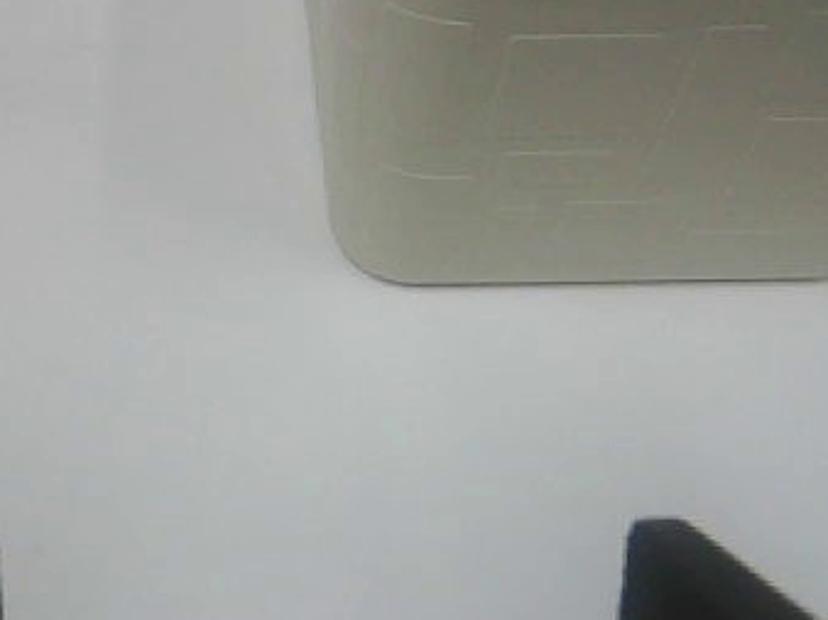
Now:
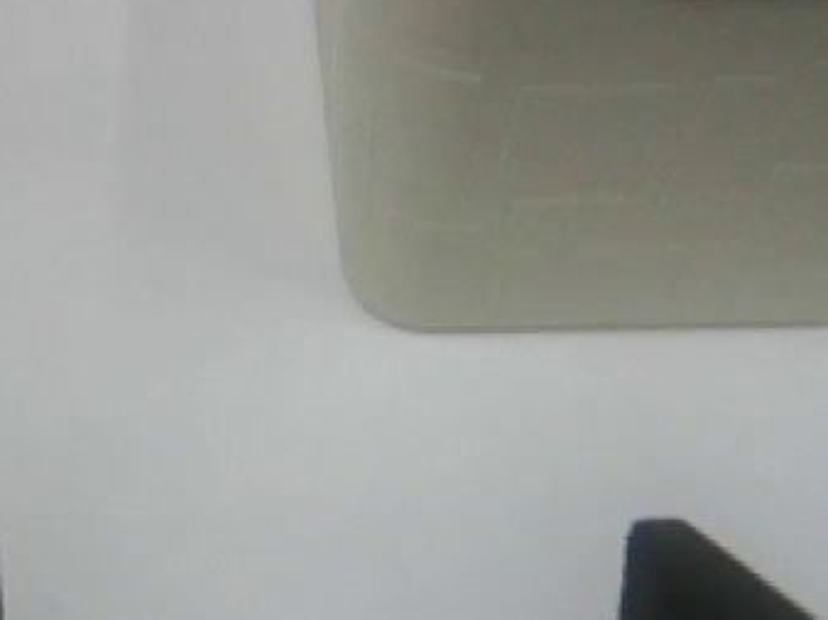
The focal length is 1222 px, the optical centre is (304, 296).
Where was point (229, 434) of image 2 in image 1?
[218, 392]
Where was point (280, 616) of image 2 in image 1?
[270, 571]
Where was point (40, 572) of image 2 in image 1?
[28, 528]
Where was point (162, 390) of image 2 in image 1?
[151, 349]
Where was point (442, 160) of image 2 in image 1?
[432, 112]
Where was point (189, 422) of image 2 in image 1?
[178, 380]
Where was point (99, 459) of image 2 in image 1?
[87, 417]
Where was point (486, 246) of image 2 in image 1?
[476, 202]
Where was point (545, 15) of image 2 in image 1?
out of view
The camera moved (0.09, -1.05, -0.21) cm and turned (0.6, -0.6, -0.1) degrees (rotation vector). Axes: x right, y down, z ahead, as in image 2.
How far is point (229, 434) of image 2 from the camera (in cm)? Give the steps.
Match in image 1: (218, 392)
Lens distortion: small
Corrected for the turn = (218, 392) rotated by (-0.6, 0.6, 0.1) degrees = (231, 405)
Parallax in y = 405 - 434 = -29 px
Pixels from centre = 405 - 296 = 109 px
Depth = (focal length × move down - pixels from centre × move ahead) / parallax = (1222 × (-1.05) - 109 × (-0.21)) / (-29) = (-1283.1 - (-22.89)) / (-29) = -1260.21 / (-29) = 43.5 cm
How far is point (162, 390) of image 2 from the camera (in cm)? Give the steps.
Match in image 1: (151, 349)
Lens distortion: small
Corrected for the turn = (151, 349) rotated by (-0.6, 0.6, 0.1) degrees = (164, 361)
Parallax in y = 361 - 390 = -29 px
Pixels from centre = 361 - 296 = 65 px
Depth = (focal length × move down - pixels from centre × move ahead) / parallax = (1222 × (-1.05) - 65 × (-0.21)) / (-29) = (-1283.1 - (-13.65)) / (-29) = -1269.45 / (-29) = 43.8 cm
